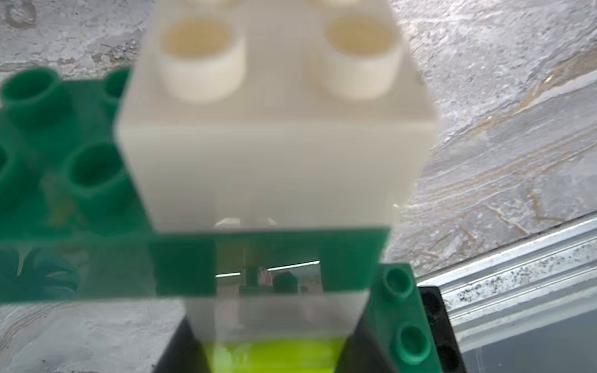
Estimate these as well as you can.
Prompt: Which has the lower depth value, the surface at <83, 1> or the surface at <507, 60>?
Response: The surface at <83, 1>

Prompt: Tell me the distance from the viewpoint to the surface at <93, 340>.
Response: Approx. 29.0 cm

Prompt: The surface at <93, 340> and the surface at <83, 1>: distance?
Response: Approx. 23.8 cm

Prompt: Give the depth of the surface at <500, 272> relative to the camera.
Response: Approx. 28.2 cm

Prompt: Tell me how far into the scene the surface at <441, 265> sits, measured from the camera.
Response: Approx. 27.3 cm

